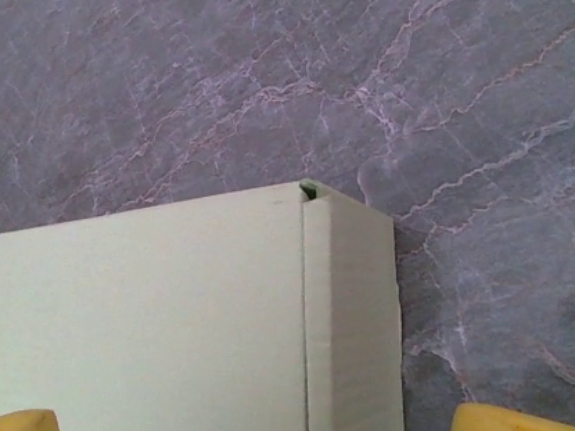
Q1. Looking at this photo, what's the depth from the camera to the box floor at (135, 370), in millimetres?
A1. It's roughly 130mm from the lens.

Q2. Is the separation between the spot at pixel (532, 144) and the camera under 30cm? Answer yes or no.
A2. yes

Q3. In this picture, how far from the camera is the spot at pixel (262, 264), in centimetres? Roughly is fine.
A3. About 12cm from the camera.

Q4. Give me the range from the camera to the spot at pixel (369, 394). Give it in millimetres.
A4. The camera is 121mm from the spot at pixel (369, 394).

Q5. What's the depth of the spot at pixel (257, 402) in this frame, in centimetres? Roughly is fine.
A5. Somewhere near 11cm.

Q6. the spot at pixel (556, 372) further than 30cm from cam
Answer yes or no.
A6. no

